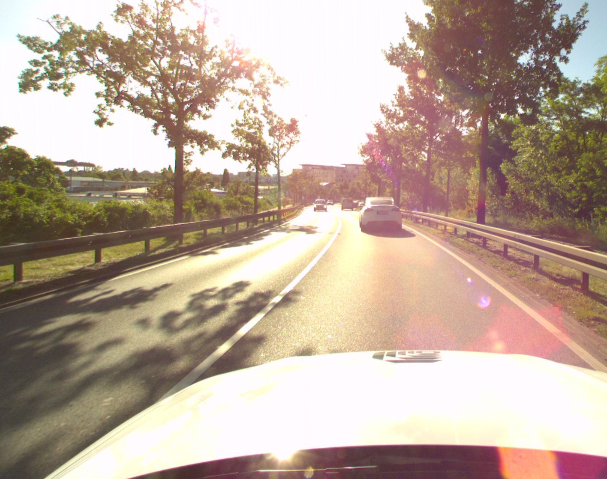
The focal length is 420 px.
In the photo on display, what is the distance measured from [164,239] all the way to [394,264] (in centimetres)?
881

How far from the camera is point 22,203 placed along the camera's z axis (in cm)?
1421

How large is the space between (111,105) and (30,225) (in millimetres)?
4058

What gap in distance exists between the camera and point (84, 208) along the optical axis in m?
16.7

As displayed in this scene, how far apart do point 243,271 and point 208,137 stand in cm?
670

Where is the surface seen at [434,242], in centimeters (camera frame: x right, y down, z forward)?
(447, 13, 1361)

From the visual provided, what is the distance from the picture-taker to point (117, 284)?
8.73 m

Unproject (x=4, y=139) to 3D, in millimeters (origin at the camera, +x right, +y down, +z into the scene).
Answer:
(-12608, -4483, 21439)

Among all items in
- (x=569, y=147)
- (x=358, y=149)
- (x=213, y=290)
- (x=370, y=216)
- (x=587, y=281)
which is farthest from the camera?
(x=358, y=149)

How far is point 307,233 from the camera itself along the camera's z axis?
19010 mm

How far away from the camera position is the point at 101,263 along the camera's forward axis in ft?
34.7

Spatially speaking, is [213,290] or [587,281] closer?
[587,281]

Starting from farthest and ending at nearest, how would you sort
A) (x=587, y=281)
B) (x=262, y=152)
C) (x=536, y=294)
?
(x=262, y=152)
(x=587, y=281)
(x=536, y=294)

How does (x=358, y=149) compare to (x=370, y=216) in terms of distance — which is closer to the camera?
(x=370, y=216)

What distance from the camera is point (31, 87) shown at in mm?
13890

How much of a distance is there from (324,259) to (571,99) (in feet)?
105

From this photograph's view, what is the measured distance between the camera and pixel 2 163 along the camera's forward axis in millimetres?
20587

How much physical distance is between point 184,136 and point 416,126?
1818 cm

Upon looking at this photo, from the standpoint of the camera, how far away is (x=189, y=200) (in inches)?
1166

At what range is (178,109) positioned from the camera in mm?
15006

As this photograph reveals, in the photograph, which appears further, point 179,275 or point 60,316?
point 179,275

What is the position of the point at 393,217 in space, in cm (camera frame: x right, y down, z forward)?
(405, -93, 1800)

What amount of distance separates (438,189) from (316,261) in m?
40.9
